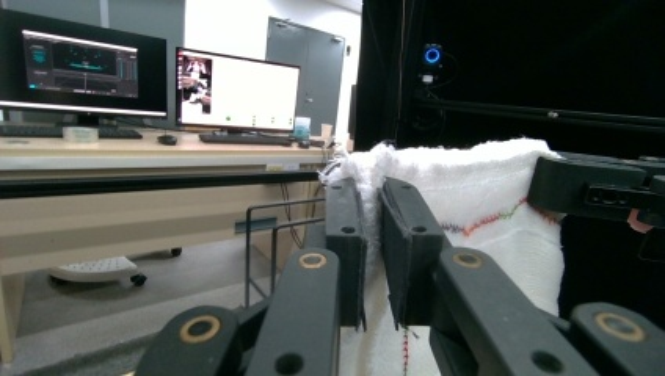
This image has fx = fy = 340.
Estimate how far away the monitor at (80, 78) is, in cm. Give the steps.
True span ≈ 36.5 cm
Opposite edges: (74, 114), (90, 25)
Span in the image = √((90 - 74)² + (114 - 25)²) = 90 px
Depth = focal length · true span / span in the image = 340 · 36.5 / 90 = 137.9 cm
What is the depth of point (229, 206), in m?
1.499
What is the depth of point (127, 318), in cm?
142.5
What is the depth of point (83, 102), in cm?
140.3
